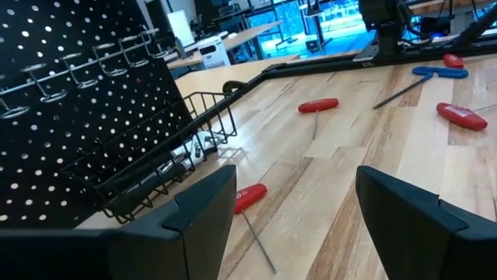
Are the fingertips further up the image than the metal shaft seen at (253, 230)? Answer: Yes.
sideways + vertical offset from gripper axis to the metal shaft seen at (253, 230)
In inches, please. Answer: 1.2 inches to the left and 5.9 inches down.
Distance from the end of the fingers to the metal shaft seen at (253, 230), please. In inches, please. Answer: 8.4 inches.
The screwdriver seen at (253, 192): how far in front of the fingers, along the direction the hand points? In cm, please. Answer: 19.7 centimetres.
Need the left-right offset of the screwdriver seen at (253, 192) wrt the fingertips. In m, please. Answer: 0.034 metres to the left.
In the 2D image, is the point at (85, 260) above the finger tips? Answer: No.
